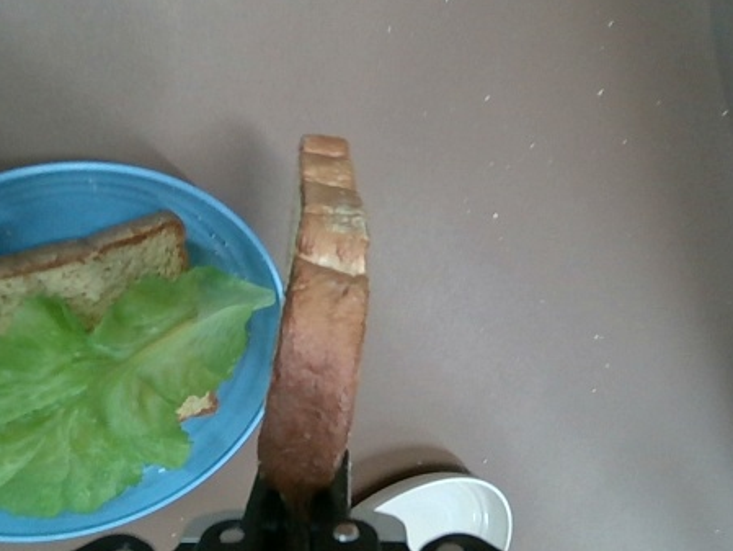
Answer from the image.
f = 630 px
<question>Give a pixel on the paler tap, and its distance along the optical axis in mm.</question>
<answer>I can't find the paler tap in this picture.</answer>
<question>Where in the image do you see the lettuce leaf, and how far from the camera (in mm)?</question>
<answer>[75, 393], 282 mm</answer>
